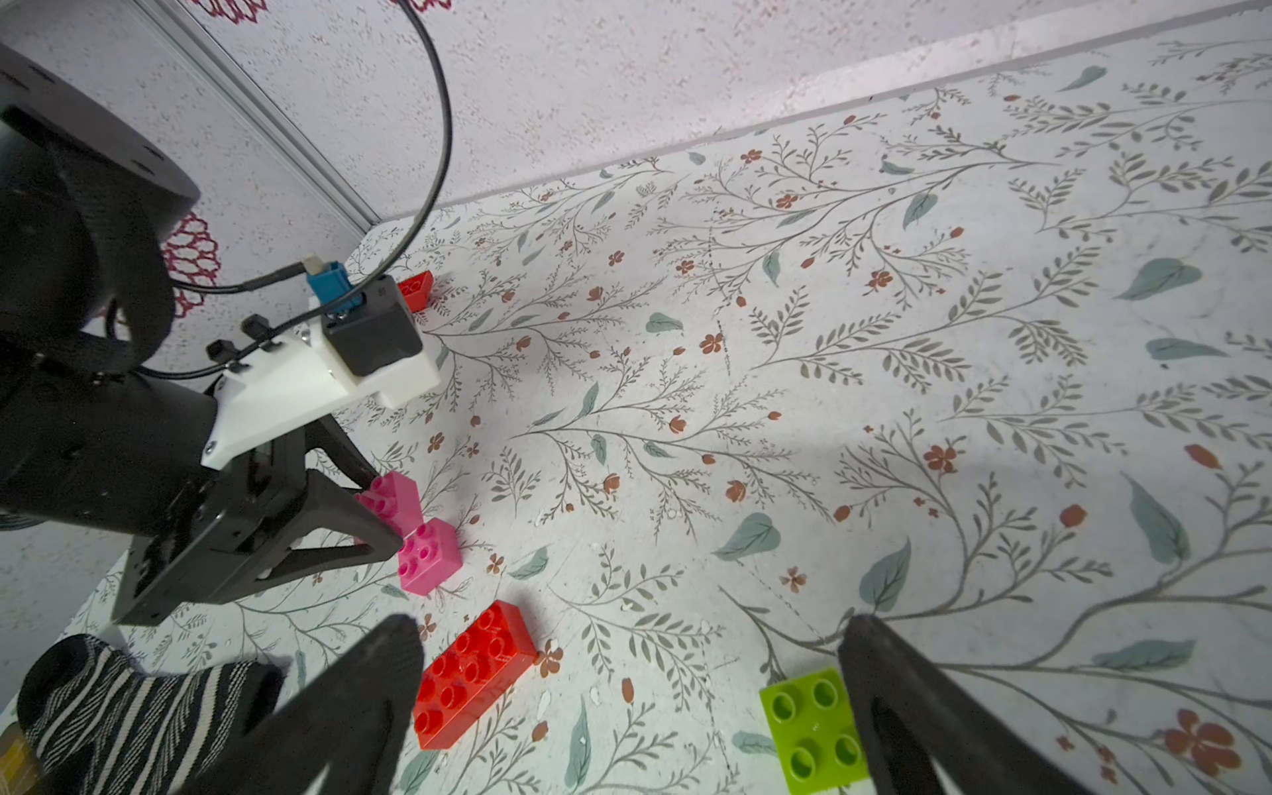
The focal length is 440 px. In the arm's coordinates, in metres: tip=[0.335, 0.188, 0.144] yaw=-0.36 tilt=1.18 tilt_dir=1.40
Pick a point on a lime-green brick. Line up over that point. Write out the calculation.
Lime-green brick: at (809, 730)
Spot straight below the gripper: (762, 707)
Offset right in the picture ≈ 0.019 m
Offset up in the picture ≈ -0.009 m
Picture right, in the arm's axes = (cos(yaw), sin(yaw)) = (cos(-0.36), sin(-0.36)) = (0.936, -0.352)
Picture up, in the arm's axes = (-sin(yaw), cos(yaw)) = (0.352, 0.936)
Move = offset right * picture right + offset up * picture up = 0.019 * (0.936, -0.352) + (-0.009) * (0.352, 0.936) = (0.015, -0.015) m
New position = tip + move = (0.335, 0.188) + (0.015, -0.015) = (0.350, 0.173) m
Distance to move = sqrt(0.015^2 + (-0.015)^2) = 0.021 m
Lined up before moving (within 0.02 m)? 0.021 >= 0.02, so no
